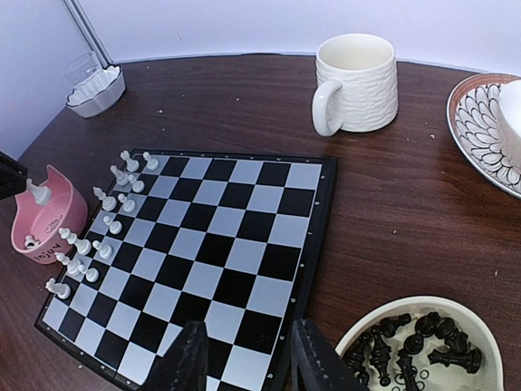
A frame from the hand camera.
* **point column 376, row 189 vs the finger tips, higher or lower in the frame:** Higher
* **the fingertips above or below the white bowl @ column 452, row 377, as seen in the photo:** Above
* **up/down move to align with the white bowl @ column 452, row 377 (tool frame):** Down by 4.4 inches
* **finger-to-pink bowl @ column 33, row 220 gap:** 17.7 inches
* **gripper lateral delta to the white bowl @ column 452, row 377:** Right by 5.9 inches
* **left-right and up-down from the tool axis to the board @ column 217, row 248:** Left by 1.1 inches, then down by 3.6 inches
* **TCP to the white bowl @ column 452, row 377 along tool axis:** 0.7 inches
